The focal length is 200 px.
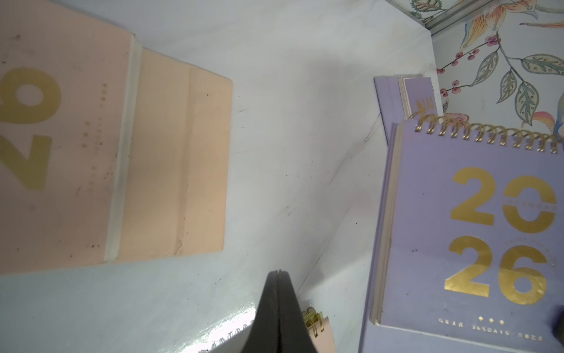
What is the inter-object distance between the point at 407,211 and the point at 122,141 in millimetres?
203

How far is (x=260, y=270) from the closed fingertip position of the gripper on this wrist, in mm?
108

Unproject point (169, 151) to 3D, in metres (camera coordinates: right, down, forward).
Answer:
(-0.090, -0.016, 0.161)

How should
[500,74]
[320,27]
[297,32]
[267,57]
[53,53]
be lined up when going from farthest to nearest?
[500,74] > [320,27] > [297,32] > [267,57] > [53,53]

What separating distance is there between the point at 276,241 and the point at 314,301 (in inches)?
3.36

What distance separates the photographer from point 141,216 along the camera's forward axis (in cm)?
14.7

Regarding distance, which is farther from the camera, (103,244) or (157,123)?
(157,123)

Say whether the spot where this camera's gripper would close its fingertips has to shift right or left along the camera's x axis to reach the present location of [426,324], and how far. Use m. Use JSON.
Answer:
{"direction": "right", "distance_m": 0.099}

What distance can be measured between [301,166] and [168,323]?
0.18 metres

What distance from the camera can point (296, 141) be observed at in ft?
0.77

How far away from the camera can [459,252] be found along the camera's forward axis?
0.439ft

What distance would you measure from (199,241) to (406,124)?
18.1cm

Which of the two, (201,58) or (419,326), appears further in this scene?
(201,58)

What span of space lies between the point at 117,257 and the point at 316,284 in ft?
0.64

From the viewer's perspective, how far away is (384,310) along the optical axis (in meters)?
0.14

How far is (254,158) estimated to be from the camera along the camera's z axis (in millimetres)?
203

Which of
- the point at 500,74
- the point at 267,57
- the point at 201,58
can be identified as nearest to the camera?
the point at 201,58

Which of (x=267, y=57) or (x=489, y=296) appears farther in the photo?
(x=267, y=57)

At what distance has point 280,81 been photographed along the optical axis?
23.1 cm

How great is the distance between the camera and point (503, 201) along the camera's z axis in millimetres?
133

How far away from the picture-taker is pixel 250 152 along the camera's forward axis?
0.20 meters

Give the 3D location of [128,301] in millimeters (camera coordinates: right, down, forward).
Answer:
(-106, 85, 139)

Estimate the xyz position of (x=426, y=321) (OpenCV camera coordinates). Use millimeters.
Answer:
(99, 94, 133)

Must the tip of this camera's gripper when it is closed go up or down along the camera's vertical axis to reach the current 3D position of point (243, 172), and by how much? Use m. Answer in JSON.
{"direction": "up", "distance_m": 0.050}

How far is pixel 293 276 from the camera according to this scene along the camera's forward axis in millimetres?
215

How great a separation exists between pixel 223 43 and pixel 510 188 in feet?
0.84

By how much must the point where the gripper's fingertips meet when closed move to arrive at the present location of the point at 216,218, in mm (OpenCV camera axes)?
(-56, -12, 81)
